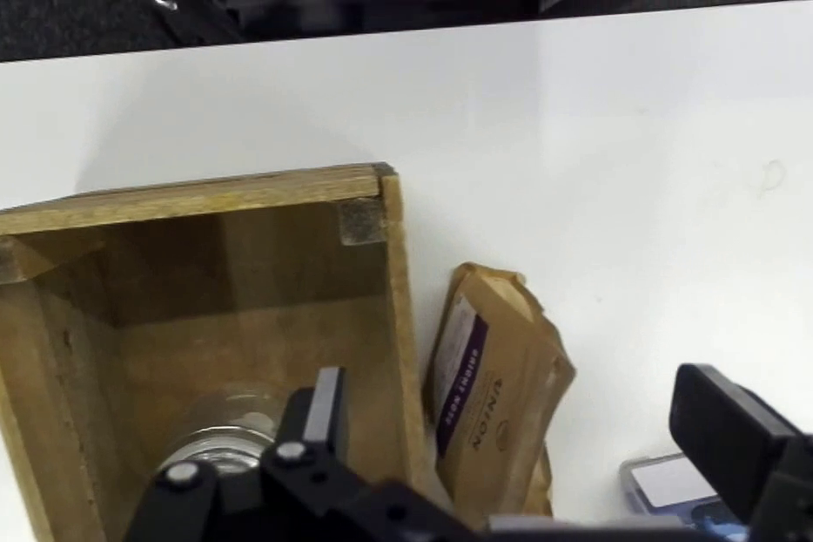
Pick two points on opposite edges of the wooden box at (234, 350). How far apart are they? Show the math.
True span ~ 22.2 cm
Edge pixels: (0, 426), (408, 294)
Span in the image = sqrt((408 - 0)**2 + (426 - 294)**2) = 429 px
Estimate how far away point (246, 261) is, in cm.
42.8
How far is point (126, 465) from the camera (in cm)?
42.8
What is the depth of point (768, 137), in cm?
43.2
